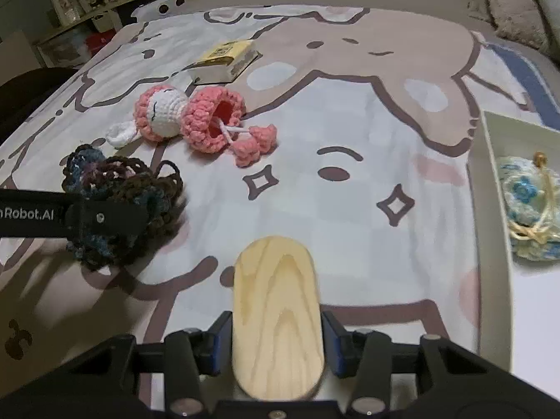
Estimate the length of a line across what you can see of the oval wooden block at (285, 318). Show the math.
Real span ≈ 3.6 cm
Edge pixels: (232, 318), (320, 318)
Span in the image = 320 − 232 = 88 px
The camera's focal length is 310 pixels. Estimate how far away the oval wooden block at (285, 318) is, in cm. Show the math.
Distance = focal length × real span ÷ span in the image = 310 × 3.6 ÷ 88 = 12.7 cm
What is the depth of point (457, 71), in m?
0.275
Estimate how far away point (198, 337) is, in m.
0.101
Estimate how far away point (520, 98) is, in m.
0.232
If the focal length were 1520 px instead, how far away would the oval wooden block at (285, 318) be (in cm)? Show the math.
Distance = focal length × real span ÷ span in the image = 1520 × 3.6 ÷ 88 = 62.2 cm
